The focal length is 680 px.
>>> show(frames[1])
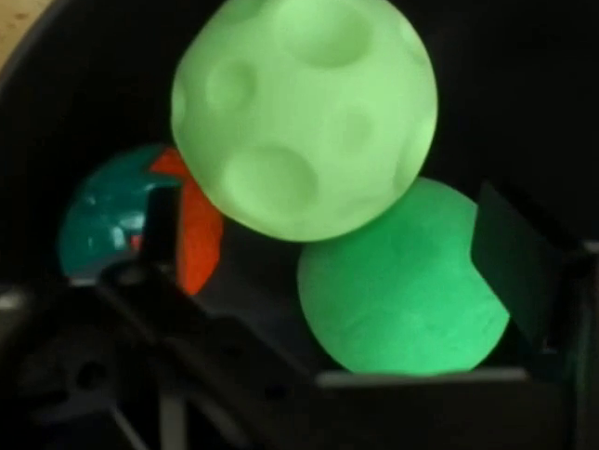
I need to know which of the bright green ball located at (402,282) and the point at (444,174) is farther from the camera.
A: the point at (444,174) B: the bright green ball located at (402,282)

A: the point at (444,174)

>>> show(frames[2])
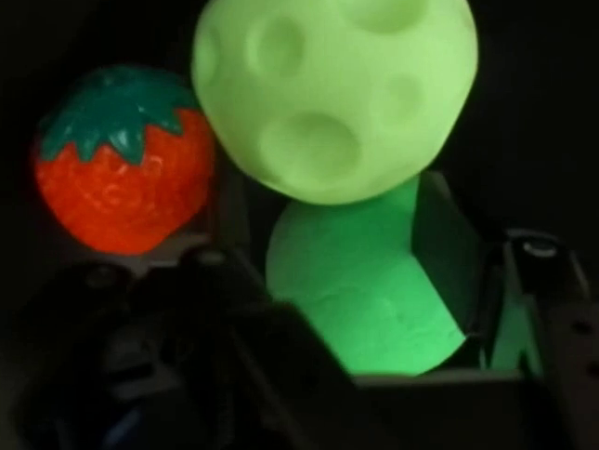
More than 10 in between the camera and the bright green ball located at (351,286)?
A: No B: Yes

A: No

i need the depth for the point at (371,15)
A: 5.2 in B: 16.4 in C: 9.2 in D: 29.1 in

A: 5.2 in

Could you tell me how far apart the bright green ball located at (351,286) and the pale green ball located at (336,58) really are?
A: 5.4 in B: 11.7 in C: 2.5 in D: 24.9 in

C: 2.5 in

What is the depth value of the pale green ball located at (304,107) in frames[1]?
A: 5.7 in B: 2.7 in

A: 5.7 in

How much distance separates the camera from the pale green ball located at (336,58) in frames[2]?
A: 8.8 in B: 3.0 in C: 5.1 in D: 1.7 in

C: 5.1 in

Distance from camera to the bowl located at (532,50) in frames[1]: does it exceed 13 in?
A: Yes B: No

B: No

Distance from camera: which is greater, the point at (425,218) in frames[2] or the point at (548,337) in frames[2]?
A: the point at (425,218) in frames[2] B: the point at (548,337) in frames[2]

A: the point at (425,218) in frames[2]

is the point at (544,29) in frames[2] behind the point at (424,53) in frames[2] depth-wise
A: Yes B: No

A: Yes

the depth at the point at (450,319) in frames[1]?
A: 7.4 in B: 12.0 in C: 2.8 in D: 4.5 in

A: 7.4 in

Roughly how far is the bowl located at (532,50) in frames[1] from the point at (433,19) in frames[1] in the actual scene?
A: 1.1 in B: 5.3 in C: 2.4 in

A: 1.1 in

